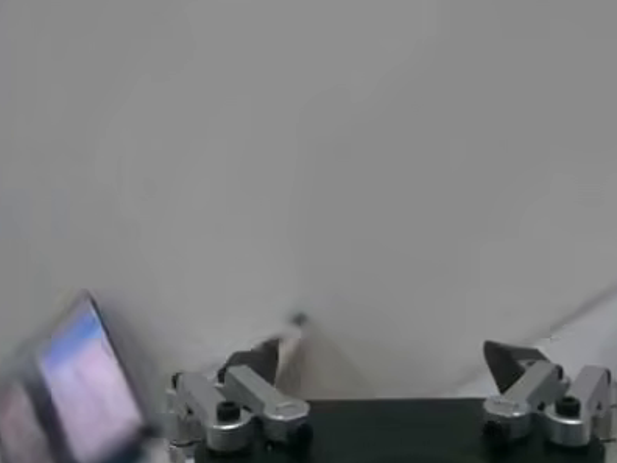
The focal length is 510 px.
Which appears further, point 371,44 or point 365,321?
point 365,321

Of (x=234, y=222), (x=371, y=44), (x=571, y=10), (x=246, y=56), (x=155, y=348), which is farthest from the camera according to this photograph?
(x=155, y=348)

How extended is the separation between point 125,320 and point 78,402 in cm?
16.1

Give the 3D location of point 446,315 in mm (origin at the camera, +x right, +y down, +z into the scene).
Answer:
(190, 116, 690)

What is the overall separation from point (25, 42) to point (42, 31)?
0.037 m

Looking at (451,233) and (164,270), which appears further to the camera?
(164,270)

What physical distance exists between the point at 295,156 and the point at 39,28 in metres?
0.441

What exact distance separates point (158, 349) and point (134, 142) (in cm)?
33.4

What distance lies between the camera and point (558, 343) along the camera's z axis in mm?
608

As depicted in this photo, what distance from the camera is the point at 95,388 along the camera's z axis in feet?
2.846

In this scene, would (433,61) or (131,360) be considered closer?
(433,61)

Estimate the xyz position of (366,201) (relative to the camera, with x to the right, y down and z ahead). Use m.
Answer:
(0.081, -0.040, 0.698)

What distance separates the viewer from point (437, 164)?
65.7cm

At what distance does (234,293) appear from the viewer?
79.4cm

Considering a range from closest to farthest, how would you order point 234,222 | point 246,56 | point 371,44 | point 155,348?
point 371,44
point 246,56
point 234,222
point 155,348

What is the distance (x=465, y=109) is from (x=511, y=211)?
0.142m

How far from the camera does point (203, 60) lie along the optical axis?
72.9 cm

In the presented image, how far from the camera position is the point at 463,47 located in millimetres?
617

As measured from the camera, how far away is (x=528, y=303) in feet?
2.137

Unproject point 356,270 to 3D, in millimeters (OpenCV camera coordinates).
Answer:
(68, 55, 722)

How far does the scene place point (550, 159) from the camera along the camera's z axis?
2.001ft

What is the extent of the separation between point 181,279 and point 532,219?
1.728 feet

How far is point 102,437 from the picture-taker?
2.854 feet
